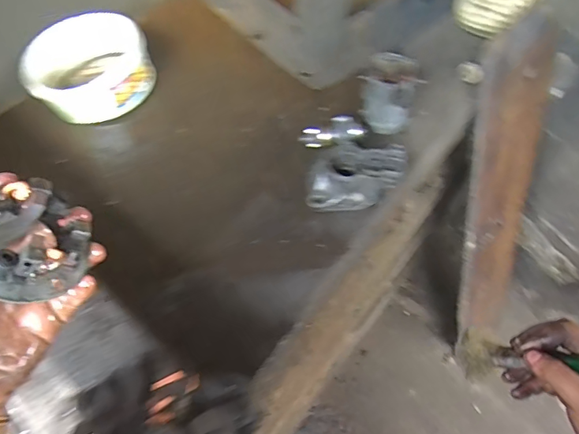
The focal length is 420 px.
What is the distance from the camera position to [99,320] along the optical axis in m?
0.44

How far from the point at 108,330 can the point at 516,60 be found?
2.680 ft

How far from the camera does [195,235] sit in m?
0.63

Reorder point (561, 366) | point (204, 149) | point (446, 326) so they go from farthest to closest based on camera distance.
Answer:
point (446, 326) > point (204, 149) > point (561, 366)

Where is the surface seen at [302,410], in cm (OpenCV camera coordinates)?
(3.8, 55.0, 120.1)

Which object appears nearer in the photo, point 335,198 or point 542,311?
point 335,198

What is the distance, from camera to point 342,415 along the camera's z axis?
3.964 feet

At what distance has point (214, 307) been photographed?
572 mm

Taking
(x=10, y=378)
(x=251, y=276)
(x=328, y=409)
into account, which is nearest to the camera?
(x=10, y=378)

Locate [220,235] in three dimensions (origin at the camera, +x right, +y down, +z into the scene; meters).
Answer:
(-0.104, 0.028, 0.635)

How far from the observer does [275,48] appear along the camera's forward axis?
2.761ft

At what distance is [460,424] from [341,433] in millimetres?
332

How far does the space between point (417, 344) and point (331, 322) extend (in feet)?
1.93

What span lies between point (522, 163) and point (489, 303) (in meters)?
0.40

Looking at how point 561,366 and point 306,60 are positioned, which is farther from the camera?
point 306,60

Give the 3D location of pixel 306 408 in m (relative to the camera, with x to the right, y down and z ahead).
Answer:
(0.048, 0.546, 1.203)

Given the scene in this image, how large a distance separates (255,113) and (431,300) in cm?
90.8

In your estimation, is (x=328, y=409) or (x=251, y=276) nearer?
(x=251, y=276)

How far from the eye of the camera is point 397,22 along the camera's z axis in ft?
2.88

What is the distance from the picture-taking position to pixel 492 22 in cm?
77.1

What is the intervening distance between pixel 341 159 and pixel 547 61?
1.730ft

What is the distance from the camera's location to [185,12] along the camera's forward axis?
0.91 metres

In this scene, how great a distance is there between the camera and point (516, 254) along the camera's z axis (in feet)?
4.00
